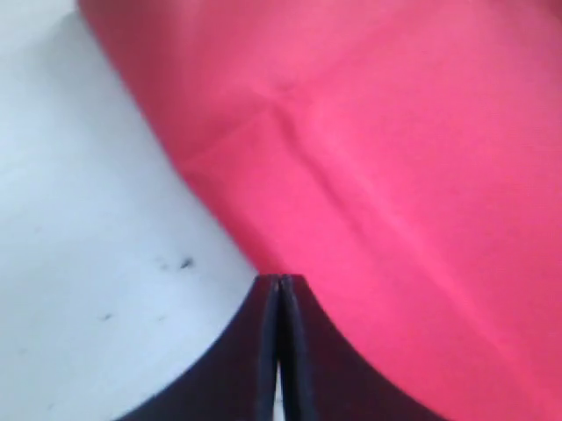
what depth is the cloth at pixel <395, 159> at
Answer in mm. 260
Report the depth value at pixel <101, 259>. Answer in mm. 241
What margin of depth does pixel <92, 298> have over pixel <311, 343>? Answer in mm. 155
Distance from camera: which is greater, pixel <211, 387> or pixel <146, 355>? pixel <146, 355>
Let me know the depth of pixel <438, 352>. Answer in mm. 238
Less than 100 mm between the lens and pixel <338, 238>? Nope.
